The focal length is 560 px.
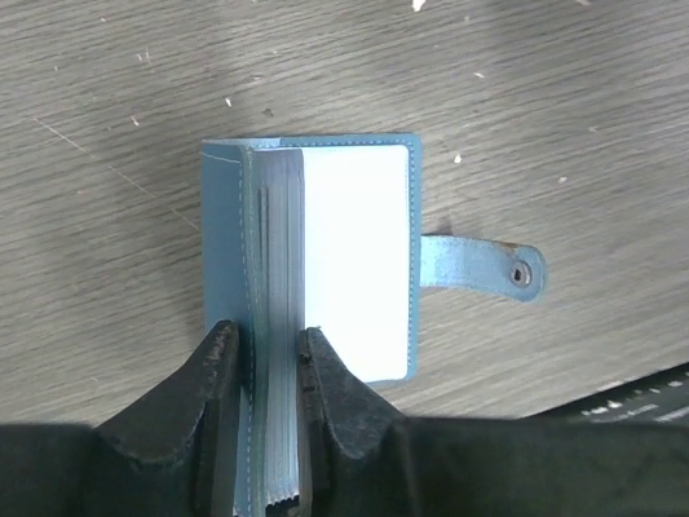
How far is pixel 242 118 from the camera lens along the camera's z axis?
0.206m

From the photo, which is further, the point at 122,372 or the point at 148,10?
the point at 122,372

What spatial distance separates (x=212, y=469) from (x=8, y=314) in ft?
0.538

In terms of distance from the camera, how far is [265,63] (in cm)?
20.4

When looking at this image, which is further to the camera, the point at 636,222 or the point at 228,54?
the point at 636,222

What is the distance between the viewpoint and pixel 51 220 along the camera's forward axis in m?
0.194

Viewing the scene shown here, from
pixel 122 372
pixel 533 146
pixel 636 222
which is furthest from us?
pixel 636 222

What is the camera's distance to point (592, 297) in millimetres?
268

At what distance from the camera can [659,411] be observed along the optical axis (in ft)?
0.968

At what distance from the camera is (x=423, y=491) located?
0.033 m

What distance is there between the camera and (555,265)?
10.17 inches

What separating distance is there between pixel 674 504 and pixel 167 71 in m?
0.198

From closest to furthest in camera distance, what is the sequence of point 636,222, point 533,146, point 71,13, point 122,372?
1. point 71,13
2. point 122,372
3. point 533,146
4. point 636,222

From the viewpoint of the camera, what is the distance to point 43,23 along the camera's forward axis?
180 mm

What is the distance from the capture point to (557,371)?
273 millimetres

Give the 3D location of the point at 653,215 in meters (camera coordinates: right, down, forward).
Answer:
(0.136, -0.019, 0.266)

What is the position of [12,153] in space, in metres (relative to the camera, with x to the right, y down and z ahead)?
(-0.118, -0.038, 0.185)

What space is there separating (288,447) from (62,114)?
138 millimetres

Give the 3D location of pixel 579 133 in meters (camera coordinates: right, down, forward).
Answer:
(0.097, -0.052, 0.247)

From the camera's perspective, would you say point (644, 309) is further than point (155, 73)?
Yes

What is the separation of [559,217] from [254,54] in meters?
0.146

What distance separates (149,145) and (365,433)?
15.6 centimetres

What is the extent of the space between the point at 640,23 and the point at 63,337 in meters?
0.262
